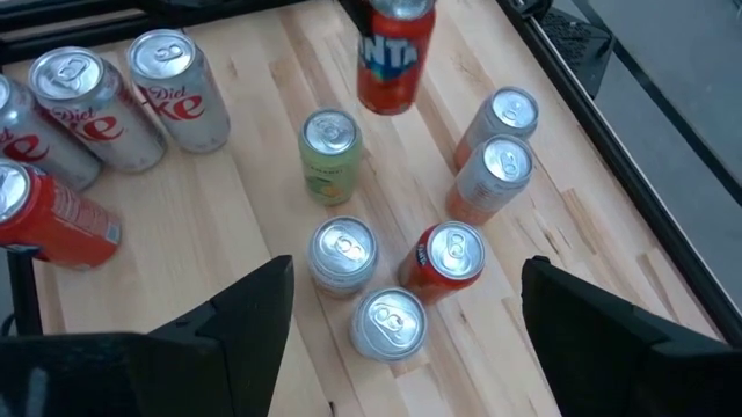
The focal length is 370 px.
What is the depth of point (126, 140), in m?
0.361
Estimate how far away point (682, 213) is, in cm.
161.9
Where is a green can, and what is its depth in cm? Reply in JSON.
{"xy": [331, 143], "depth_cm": 36.7}
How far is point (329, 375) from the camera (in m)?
0.400
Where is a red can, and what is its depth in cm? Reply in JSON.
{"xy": [58, 227], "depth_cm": 30.3}
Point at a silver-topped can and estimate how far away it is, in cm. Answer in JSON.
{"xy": [390, 319], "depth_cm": 31.2}
